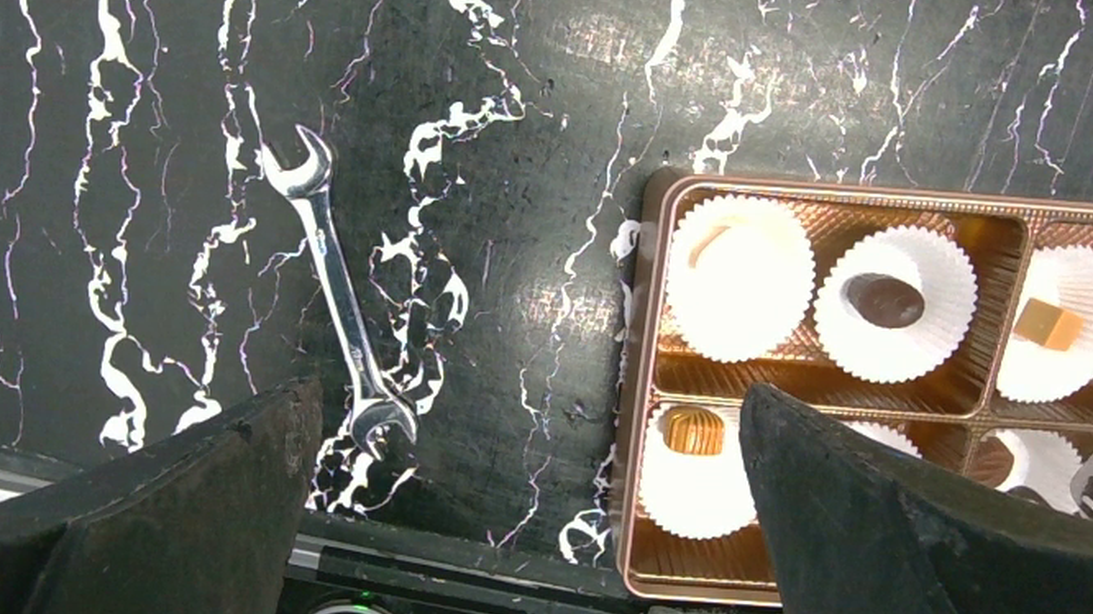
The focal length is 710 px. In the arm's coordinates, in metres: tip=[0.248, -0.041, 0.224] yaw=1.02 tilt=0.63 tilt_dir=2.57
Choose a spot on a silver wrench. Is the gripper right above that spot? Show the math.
Silver wrench: pixel (379, 412)
Spot straight below the gripper: (525, 246)
Gap right in the picture ≈ -0.077 m
Gap up in the picture ≈ -0.090 m
Picture right, in the arm's axes = (cos(yaw), sin(yaw)) = (cos(1.02), sin(1.02)) = (0.523, 0.852)
Picture up, in the arm's axes = (-sin(yaw), cos(yaw)) = (-0.852, 0.523)
Move = gap right × picture right + gap up × picture up = -0.077 × (0.523, 0.852) + (-0.090) × (-0.852, 0.523) = (0.036, -0.113) m
Target = tip + move = (0.248, -0.041) + (0.036, -0.113) = (0.284, -0.154) m
Length of the move = √(0.036² + (-0.113)²) = 0.119 m
Lined up (within 0.02 m)? 0.119 ≥ 0.02, so no
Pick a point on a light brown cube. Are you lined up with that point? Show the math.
Light brown cube: pixel (1046, 322)
Spot straight below the gripper: (525, 246)
Gap right in the picture ≈ 0.254 m
Gap up in the picture ≈ -0.034 m
Picture right, in the arm's axes = (cos(yaw), sin(yaw)) = (cos(1.02), sin(1.02)) = (0.523, 0.852)
Picture up, in the arm's axes = (-sin(yaw), cos(yaw)) = (-0.852, 0.523)
Move = gap right × picture right + gap up × picture up = 0.254 × (0.523, 0.852) + (-0.034) × (-0.852, 0.523) = (0.162, 0.199) m
Target = tip + move = (0.248, -0.041) + (0.162, 0.199) = (0.410, 0.158) m
Length of the move = √(0.162² + 0.199²) = 0.257 m
Lined up (within 0.02 m)? 0.257 ≥ 0.02, so no
